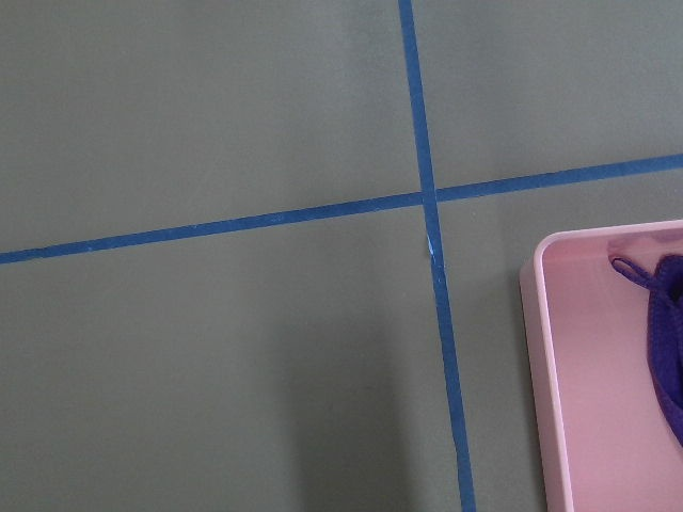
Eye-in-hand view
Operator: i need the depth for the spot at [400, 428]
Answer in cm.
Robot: Approx. 37.1 cm
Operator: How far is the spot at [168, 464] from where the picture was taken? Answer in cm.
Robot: Approx. 40.0 cm
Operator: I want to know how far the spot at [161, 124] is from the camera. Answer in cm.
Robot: Approx. 42.3 cm
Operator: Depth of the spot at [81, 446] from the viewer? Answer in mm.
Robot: Approx. 415 mm
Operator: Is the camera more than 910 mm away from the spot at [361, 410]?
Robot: Nope
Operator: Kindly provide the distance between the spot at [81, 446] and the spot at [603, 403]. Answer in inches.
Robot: Approx. 16.3 in
